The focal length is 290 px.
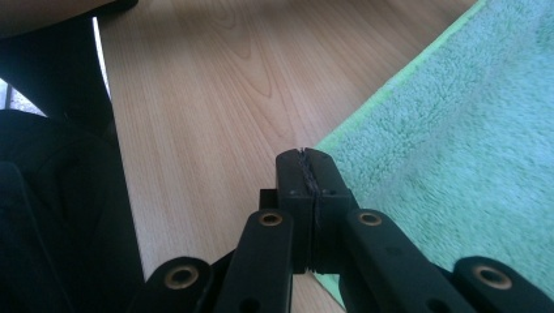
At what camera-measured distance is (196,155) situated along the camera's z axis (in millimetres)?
171

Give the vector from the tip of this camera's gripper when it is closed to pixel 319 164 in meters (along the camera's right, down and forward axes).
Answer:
(0.005, -0.004, -0.020)

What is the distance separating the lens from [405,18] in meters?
0.222

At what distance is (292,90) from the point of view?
0.192 m

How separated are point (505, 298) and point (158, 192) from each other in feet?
0.507

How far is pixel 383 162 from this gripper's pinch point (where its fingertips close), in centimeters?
5.2

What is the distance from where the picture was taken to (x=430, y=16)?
0.222 m

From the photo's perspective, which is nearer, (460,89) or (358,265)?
(358,265)

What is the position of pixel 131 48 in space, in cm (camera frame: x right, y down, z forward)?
(-11.2, -8.3, 21.8)

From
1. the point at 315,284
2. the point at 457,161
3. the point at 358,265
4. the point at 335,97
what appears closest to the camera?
the point at 358,265

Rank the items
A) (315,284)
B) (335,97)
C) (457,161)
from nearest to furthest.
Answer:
(315,284), (457,161), (335,97)

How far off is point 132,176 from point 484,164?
204mm

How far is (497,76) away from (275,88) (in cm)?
14.8

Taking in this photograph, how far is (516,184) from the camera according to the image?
153 millimetres

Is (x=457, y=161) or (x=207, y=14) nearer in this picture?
(x=457, y=161)

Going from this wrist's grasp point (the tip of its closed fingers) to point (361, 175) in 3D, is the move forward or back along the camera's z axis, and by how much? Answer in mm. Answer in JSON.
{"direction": "forward", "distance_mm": 19}

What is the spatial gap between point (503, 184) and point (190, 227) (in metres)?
0.171

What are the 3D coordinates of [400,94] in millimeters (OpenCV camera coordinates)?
(64, -32, 145)

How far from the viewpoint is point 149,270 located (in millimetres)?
140

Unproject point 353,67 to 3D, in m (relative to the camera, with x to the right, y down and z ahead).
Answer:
(0.054, -0.063, 0.200)

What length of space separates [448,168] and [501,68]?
0.089 metres

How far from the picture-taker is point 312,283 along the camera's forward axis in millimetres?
133

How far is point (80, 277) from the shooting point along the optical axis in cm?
14.7

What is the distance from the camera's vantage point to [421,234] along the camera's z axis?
133 millimetres

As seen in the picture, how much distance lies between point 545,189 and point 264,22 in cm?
21.0

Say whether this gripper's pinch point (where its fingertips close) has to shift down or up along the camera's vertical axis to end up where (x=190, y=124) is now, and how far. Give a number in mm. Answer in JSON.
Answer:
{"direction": "up", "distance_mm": 27}
